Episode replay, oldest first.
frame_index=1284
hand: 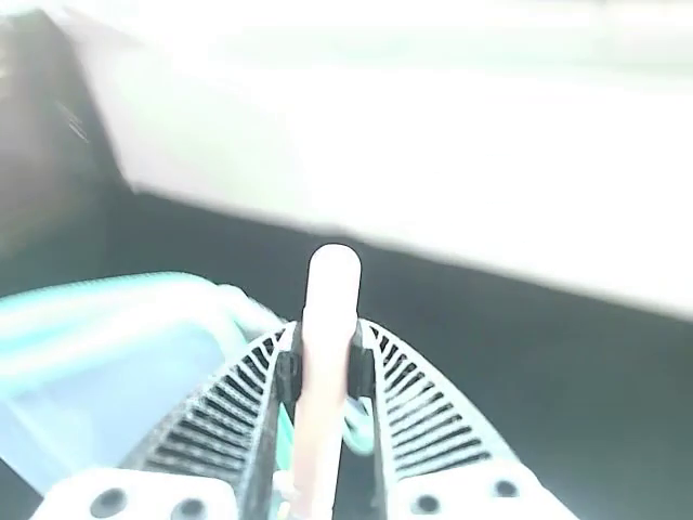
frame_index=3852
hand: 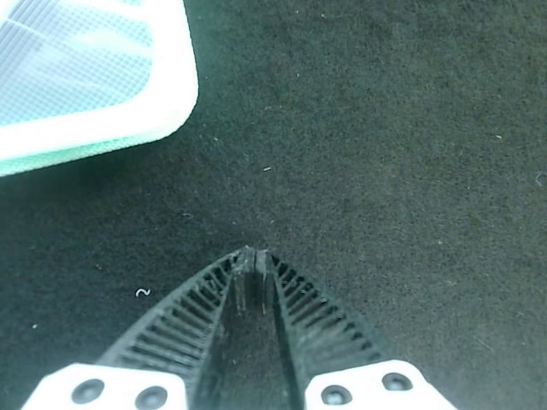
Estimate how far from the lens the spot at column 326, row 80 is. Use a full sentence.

The range from the camera to the spot at column 326, row 80 is 179 mm.

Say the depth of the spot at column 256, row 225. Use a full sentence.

The spot at column 256, row 225 lies at roughly 169 mm from the camera.

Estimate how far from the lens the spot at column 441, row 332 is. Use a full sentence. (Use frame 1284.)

The camera's distance to the spot at column 441, row 332 comes out to 496 mm.

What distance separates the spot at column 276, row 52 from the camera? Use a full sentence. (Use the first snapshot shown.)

The range from the camera to the spot at column 276, row 52 is 496 mm.

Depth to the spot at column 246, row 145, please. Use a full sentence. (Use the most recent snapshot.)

From the look of it, the spot at column 246, row 145 is 173 mm from the camera.

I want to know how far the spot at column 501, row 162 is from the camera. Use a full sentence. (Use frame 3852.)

The distance from the camera to the spot at column 501, row 162 is 179 mm.

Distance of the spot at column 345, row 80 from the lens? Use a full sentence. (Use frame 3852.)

The camera sees the spot at column 345, row 80 at a depth of 179 mm.

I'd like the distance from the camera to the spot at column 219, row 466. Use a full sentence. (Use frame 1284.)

The z-distance from the camera to the spot at column 219, row 466 is 87 mm.

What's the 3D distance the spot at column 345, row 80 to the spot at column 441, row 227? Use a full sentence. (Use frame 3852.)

As the crow flies, the spot at column 345, row 80 to the spot at column 441, row 227 is 79 mm.

